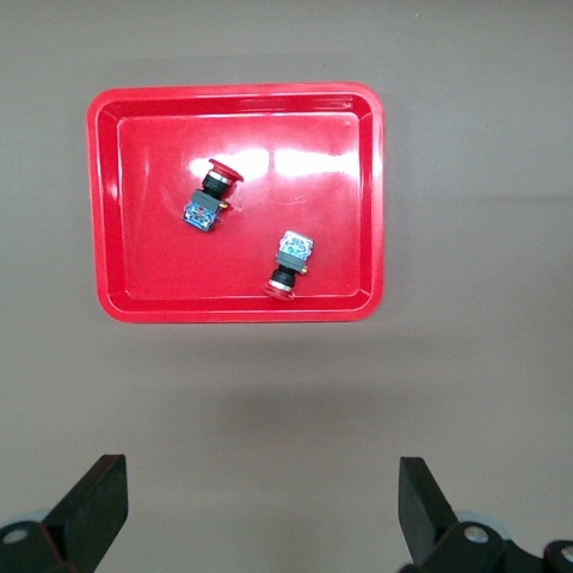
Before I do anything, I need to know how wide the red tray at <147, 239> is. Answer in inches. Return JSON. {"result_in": 13.0}
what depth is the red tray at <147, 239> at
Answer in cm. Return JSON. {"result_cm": 56.0}
